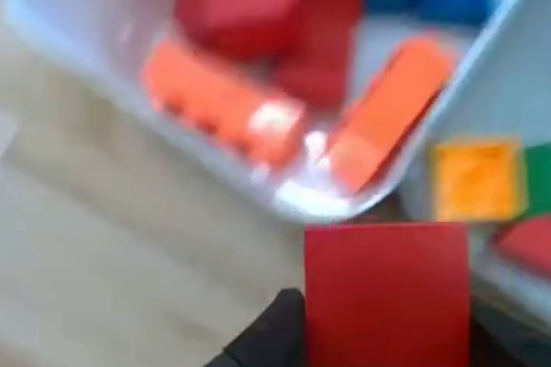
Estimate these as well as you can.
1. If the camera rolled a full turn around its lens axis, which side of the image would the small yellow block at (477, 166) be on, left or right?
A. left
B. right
B
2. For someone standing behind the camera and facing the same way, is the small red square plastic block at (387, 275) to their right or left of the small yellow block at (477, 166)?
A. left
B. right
A
